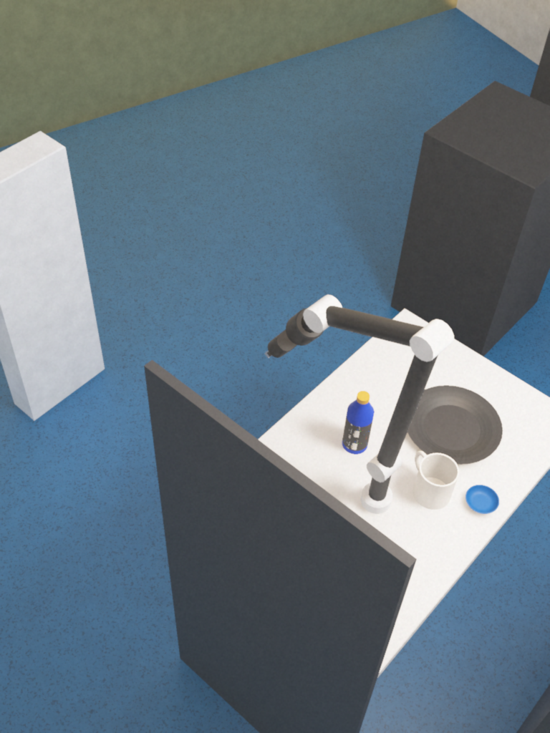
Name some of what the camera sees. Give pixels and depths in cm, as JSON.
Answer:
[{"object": "bottle", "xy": [358, 424], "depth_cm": 205.5}, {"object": "plate", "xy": [456, 424], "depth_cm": 221.1}]

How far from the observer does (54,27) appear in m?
3.948

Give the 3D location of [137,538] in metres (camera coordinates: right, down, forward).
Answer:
(-0.453, 0.566, 2.899)

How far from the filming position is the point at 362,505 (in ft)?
6.721

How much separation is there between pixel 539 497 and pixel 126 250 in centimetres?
196.2

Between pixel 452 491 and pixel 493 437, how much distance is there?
0.223 m

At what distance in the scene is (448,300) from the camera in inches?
132.32

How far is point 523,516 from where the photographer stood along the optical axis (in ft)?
9.854

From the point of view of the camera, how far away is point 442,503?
2.039 meters

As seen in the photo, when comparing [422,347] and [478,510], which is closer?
[422,347]

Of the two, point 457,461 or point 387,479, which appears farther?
point 457,461

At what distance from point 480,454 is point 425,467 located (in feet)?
0.541

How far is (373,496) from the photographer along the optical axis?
201.5 centimetres

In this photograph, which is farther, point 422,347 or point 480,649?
point 480,649

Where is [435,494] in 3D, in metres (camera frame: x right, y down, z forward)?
(0.366, 0.291, 2.004)

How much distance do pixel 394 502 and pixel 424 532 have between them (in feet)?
0.325

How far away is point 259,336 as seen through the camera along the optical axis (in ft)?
11.459

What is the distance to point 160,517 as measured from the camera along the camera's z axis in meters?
2.951
